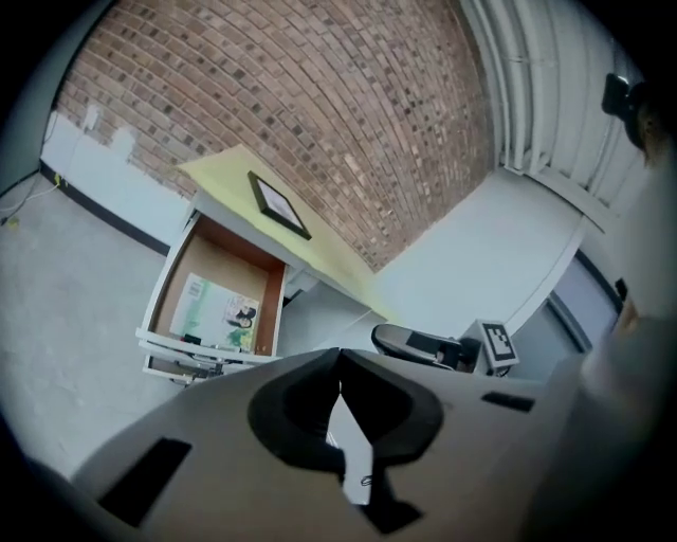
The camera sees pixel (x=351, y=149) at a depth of 0.750 metres.
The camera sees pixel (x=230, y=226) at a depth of 0.310 metres.
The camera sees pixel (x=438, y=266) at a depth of 1.282 metres.
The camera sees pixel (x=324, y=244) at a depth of 0.551 metres.
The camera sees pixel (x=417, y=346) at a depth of 0.160 metres.
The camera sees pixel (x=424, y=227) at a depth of 1.402 metres.
